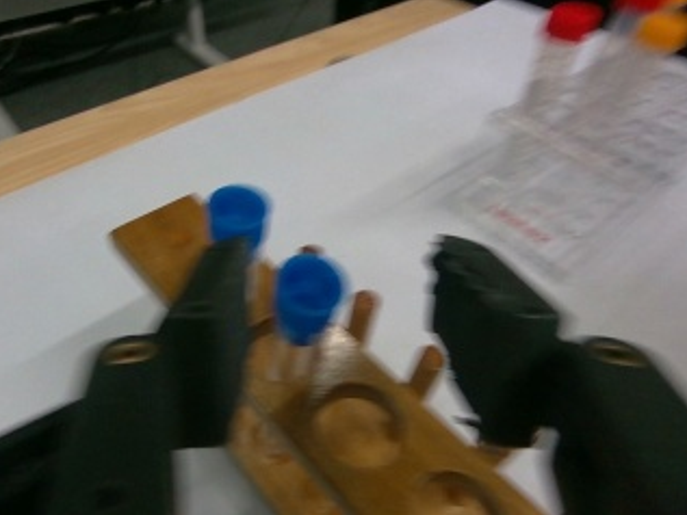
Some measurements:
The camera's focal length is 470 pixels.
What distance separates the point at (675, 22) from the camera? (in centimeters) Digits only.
24.1
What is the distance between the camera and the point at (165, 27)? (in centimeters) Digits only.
187.3
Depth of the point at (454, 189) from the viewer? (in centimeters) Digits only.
33.2
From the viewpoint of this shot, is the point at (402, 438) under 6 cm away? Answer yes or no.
no
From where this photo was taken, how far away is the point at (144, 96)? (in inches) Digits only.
16.2
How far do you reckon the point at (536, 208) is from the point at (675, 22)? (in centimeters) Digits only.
10.6
